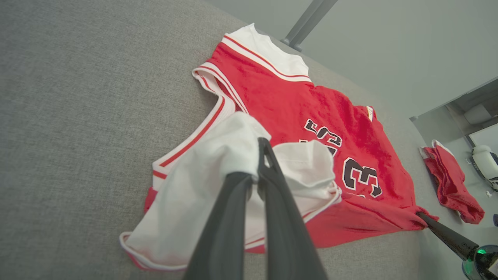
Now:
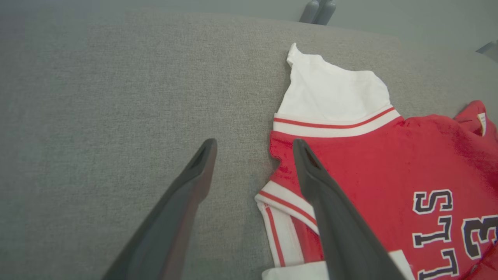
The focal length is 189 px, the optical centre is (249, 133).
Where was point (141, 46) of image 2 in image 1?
out of view
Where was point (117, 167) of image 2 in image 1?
[90, 39]
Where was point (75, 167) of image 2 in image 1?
[55, 26]
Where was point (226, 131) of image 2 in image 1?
[188, 56]
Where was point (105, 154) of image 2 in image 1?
[84, 29]
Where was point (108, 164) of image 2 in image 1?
[84, 35]
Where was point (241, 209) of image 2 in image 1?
[182, 103]
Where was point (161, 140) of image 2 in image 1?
[134, 39]
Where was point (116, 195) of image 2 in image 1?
[81, 54]
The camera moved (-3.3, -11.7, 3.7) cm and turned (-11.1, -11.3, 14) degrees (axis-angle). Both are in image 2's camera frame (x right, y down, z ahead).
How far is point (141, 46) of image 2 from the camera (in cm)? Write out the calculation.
Match in image 1: out of view, so can't triangulate
Estimated depth ≈ 20.4 cm
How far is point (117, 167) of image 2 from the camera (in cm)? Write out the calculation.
Match in image 1: (90, 39)
Lens distortion: too large to triangulate
Estimated depth ≈ 14.9 cm
